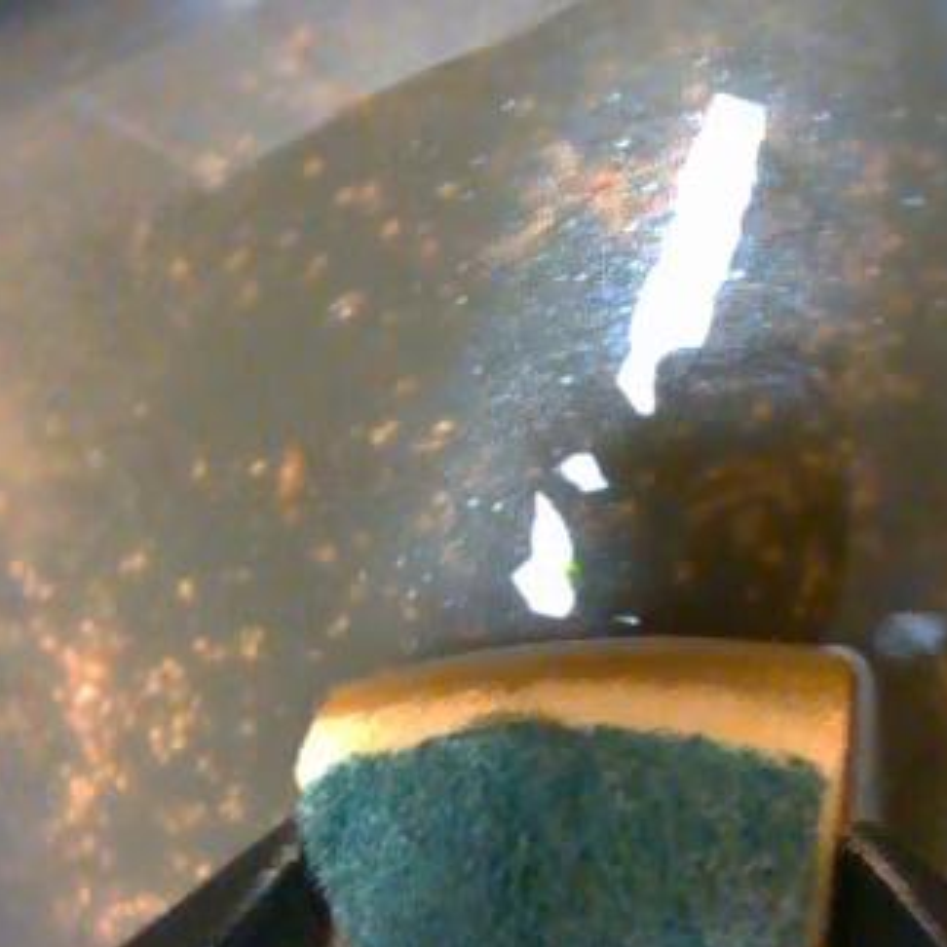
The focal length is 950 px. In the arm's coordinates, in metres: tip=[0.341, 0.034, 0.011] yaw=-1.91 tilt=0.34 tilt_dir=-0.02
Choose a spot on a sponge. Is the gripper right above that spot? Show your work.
Sponge: at (583, 860)
Going straight down, the gripper lands at: (573, 870)
Error right in the picture ≈ 0.002 m
Error up in the picture ≈ 0.006 m
Picture right, in the arm's axes = (cos(yaw), sin(yaw)) = (cos(-1.91), sin(-1.91)) = (-0.333, -0.943)
Picture up, in the arm's axes = (-sin(yaw), cos(yaw)) = (0.943, -0.333)
Move = error right × picture right + error up × picture up = 0.002 × (-0.333, -0.943) + 0.006 × (0.943, -0.333) = (0.005, -0.004) m
New position = tip + move = (0.341, 0.034) + (0.005, -0.004) = (0.346, 0.030) m
Length of the move = √(0.005² + (-0.004)²) = 0.006 m
Lined up (within 0.02 m)? 0.006 < 0.02, so yes
